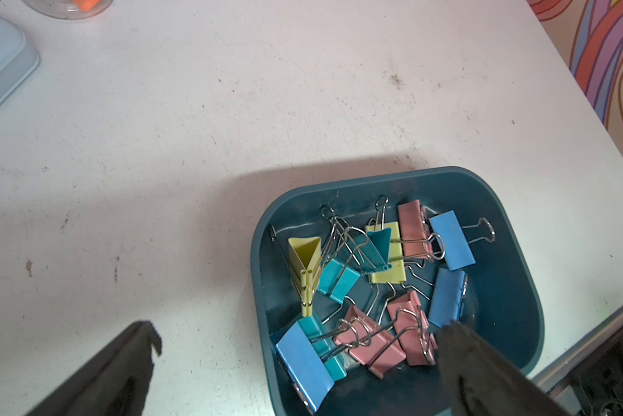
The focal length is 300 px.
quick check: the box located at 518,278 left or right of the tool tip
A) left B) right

B

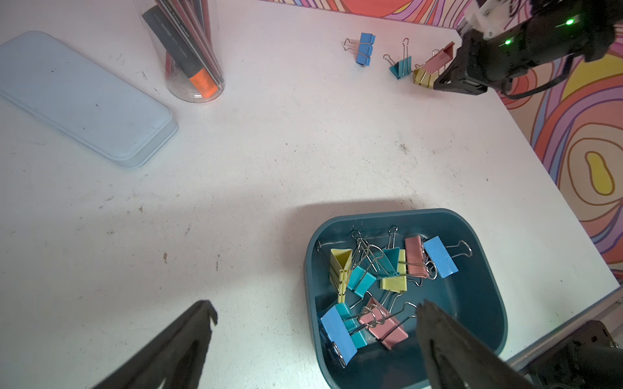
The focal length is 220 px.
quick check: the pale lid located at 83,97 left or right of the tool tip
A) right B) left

B

